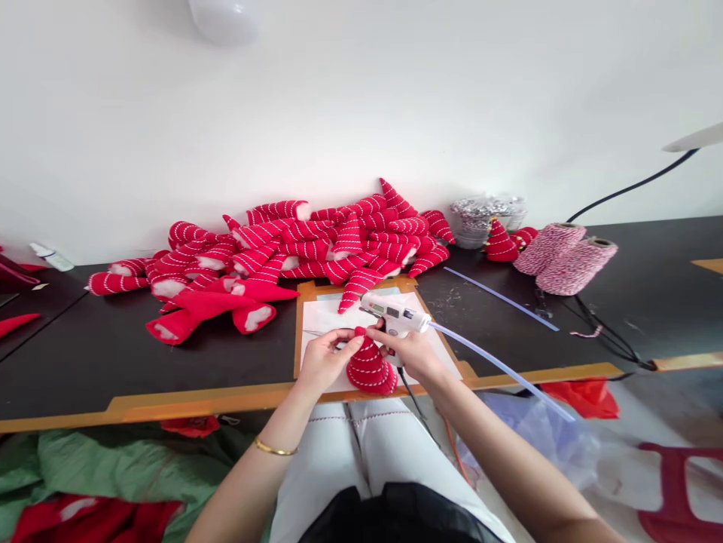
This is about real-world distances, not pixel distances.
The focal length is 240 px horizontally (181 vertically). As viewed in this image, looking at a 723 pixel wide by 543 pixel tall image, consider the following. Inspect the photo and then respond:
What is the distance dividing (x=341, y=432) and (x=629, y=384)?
139.3cm

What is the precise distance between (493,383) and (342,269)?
418 millimetres

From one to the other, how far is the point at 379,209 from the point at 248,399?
637mm

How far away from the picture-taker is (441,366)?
32.2 centimetres

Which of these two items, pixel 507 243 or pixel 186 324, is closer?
pixel 186 324

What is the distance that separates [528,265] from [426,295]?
11.75 inches

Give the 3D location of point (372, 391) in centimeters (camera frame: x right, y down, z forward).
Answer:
(1.6, 25.7, 38.3)

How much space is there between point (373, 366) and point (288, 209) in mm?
525

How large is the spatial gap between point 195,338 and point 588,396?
1.054 metres

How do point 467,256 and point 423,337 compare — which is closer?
point 423,337

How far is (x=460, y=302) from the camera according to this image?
583mm

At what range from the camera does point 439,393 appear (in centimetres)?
31.0

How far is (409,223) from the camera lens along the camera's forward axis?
0.634m

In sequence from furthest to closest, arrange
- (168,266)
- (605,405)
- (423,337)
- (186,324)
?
(605,405) → (168,266) → (186,324) → (423,337)

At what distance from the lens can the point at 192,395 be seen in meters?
0.386

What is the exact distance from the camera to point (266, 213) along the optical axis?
65.0 centimetres

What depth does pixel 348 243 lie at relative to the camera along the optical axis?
1.954ft

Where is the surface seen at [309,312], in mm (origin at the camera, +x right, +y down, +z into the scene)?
(-122, 128, 552)

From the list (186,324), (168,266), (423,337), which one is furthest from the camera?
(168,266)

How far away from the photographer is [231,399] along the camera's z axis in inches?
14.94

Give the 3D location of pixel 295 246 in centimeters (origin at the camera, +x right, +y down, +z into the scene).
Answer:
(-17.7, -9.0, 62.8)

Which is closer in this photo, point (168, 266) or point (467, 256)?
point (168, 266)

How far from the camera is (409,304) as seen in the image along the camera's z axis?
0.570 metres
